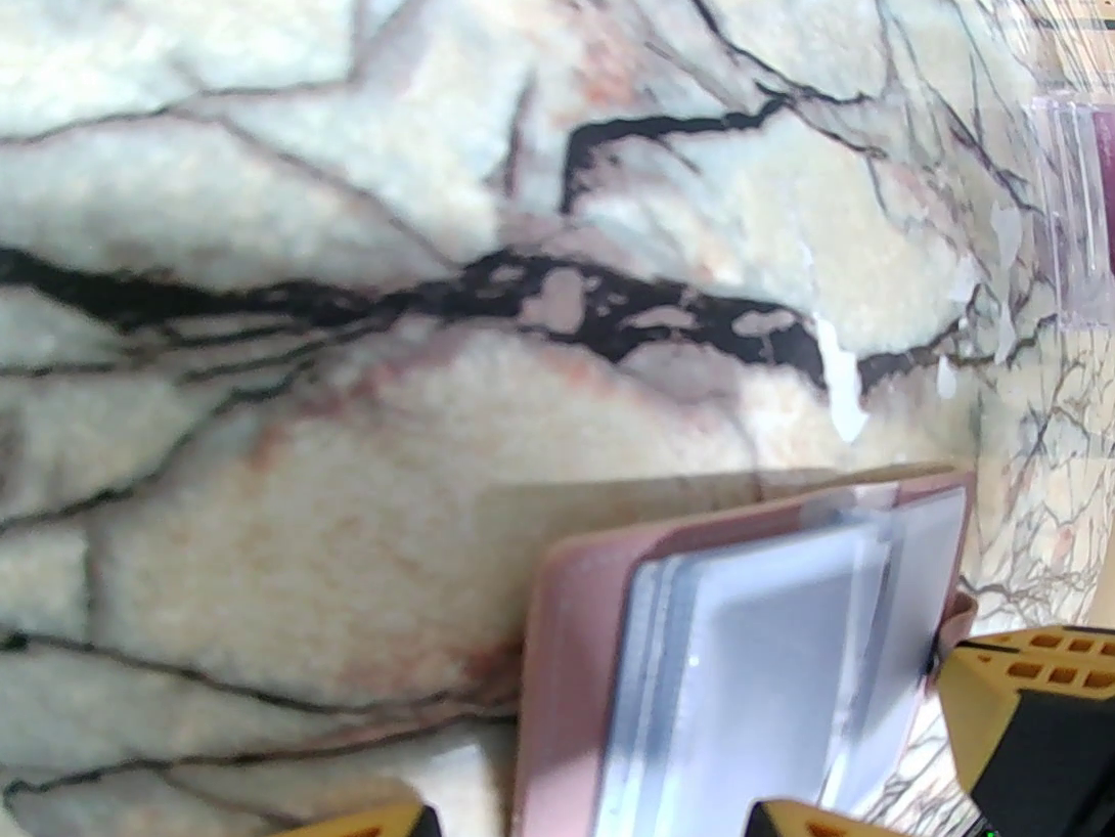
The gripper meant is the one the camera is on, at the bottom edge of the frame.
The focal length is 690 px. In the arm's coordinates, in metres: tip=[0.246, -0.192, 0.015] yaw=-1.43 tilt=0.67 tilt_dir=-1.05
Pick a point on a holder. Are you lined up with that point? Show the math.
Holder: pixel (543, 724)
Spot straight below the gripper: (540, 791)
Offset right in the image ≈ 0.001 m
Offset up in the image ≈ 0.012 m
Image right, in the arm's axes = (cos(yaw), sin(yaw)) = (cos(-1.43), sin(-1.43)) = (0.140, -0.990)
Image up, in the arm's axes = (-sin(yaw), cos(yaw)) = (0.990, 0.140)
Move = offset right × image right + offset up × image up = 0.001 × (0.140, -0.990) + 0.012 × (0.990, 0.140) = (0.012, 0.001) m
Goal = tip + move = (0.246, -0.192) + (0.012, 0.001) = (0.258, -0.191) m
Length of the move = √(0.012² + 0.001²) = 0.012 m
Lined up (within 0.02 m)? 0.012 < 0.02, so yes
